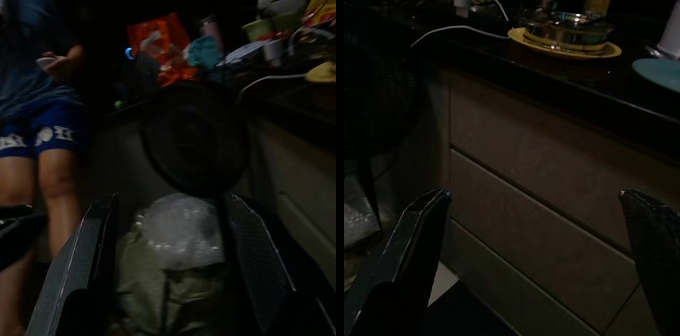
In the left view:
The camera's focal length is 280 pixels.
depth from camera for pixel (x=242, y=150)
around 74.0 centimetres
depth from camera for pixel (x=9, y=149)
around 95.8 centimetres
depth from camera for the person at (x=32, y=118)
around 98.8 centimetres
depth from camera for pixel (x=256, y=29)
around 103.5 centimetres
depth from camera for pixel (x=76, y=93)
around 105.4 centimetres
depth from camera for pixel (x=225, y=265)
around 75.5 centimetres
